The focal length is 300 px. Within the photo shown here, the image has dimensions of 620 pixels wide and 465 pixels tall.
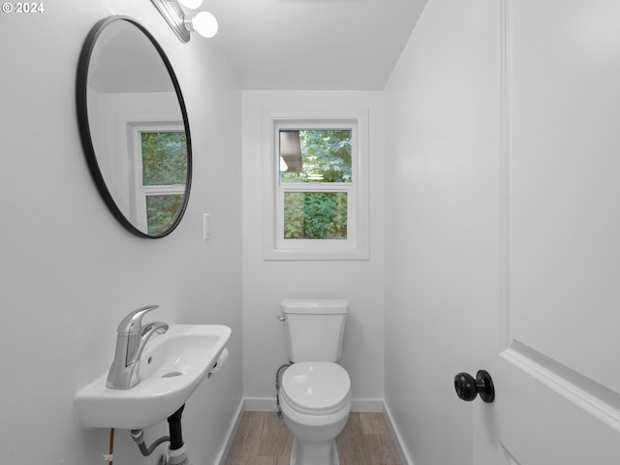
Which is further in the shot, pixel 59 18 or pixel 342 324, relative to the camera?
pixel 342 324

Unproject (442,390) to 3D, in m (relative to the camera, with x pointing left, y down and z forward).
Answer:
(-0.52, 0.62, 1.18)

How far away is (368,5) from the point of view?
1.32 m

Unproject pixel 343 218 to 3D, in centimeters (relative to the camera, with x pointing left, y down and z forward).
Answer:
(-25, -11, 227)

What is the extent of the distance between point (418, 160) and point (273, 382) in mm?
1759

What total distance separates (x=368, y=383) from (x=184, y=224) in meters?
1.71

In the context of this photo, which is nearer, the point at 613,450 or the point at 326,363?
the point at 613,450

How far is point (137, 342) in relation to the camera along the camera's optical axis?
75 cm

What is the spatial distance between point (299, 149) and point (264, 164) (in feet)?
1.06

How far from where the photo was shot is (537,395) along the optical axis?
0.51 m

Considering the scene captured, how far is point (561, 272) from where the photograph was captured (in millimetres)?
464

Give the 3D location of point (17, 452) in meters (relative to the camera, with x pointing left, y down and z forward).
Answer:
(0.54, 0.40, 0.55)

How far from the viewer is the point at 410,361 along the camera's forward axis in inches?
61.7

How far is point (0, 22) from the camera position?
20.5 inches

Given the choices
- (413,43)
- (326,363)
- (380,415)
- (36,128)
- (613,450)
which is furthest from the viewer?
(380,415)

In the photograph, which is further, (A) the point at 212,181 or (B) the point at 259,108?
(B) the point at 259,108

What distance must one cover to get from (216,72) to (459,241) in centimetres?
146

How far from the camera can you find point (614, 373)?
0.39m

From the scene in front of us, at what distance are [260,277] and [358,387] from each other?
3.47ft

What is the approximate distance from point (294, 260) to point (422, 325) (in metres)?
0.99

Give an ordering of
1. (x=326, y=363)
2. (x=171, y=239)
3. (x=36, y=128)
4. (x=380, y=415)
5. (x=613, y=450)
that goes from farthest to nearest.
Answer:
(x=380, y=415) → (x=326, y=363) → (x=171, y=239) → (x=36, y=128) → (x=613, y=450)

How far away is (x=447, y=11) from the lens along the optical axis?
1.10m

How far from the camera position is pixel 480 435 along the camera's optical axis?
0.69 meters
